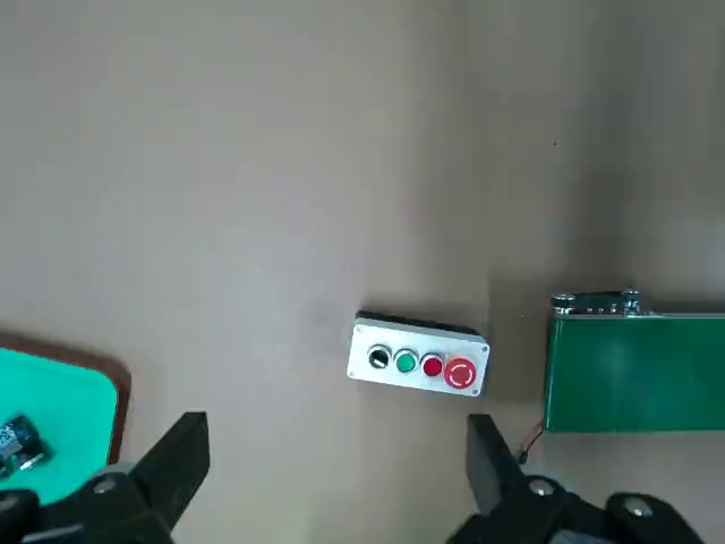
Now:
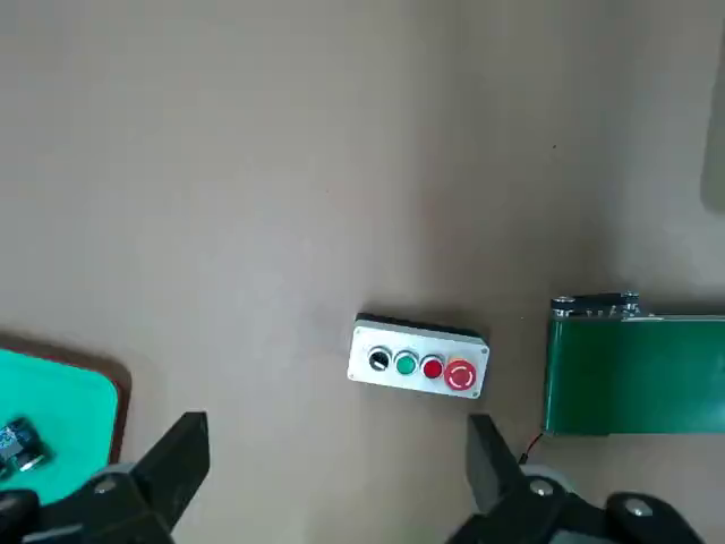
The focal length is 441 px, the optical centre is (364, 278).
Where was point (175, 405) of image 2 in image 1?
[174, 404]
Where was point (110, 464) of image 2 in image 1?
[109, 464]
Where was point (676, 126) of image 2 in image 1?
[677, 122]
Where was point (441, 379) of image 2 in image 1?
[441, 377]
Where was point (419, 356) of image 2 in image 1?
[419, 354]
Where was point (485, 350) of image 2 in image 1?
[485, 348]
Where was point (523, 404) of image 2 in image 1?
[524, 402]
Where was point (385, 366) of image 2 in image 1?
[385, 364]
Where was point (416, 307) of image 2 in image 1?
[415, 305]
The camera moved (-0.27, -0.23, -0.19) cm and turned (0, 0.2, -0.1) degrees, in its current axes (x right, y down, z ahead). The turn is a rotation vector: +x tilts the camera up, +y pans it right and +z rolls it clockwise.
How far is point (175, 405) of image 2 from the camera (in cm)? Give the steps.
In image 1: (174, 404)
Lens distortion: small
Corrected for the turn = (174, 404) rotated by (0, -0.2, 0.1) degrees = (172, 404)
Shift in x = 172 - 175 = -3 px, too small to triangulate
Depth by eye ~ 63.1 cm
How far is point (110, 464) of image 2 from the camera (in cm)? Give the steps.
In image 1: (109, 464)
Lens distortion: small
Corrected for the turn = (109, 464) rotated by (0, -0.2, 0.1) degrees = (107, 464)
Shift in x = 107 - 110 = -3 px, too small to triangulate
Depth by eye ~ 64.3 cm
